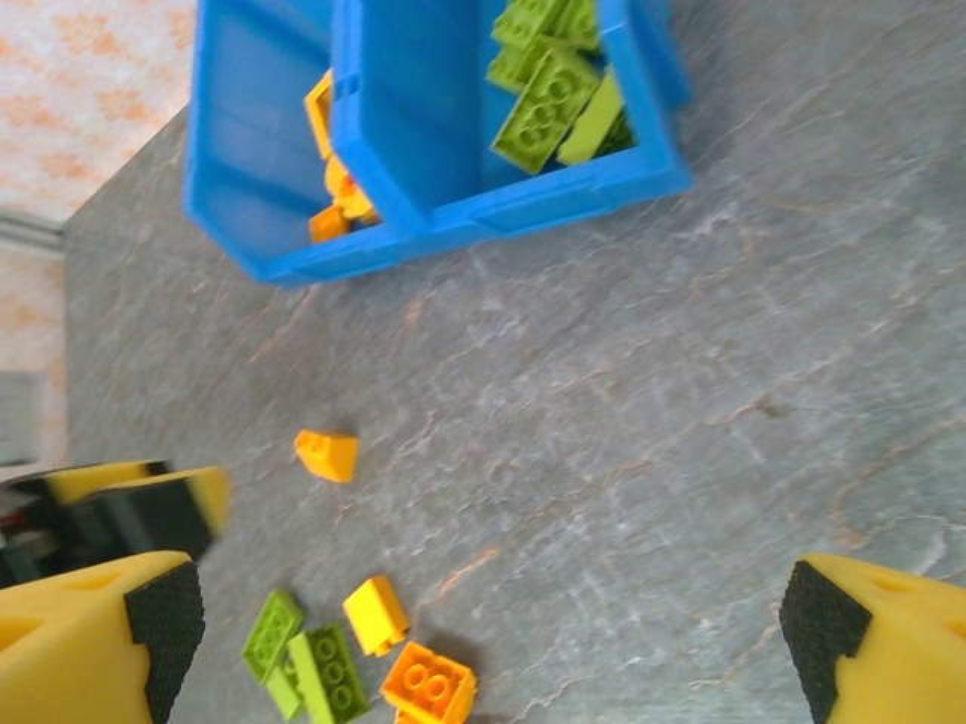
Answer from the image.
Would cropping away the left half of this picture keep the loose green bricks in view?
No
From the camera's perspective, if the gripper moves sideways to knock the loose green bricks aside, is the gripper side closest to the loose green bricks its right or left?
Left
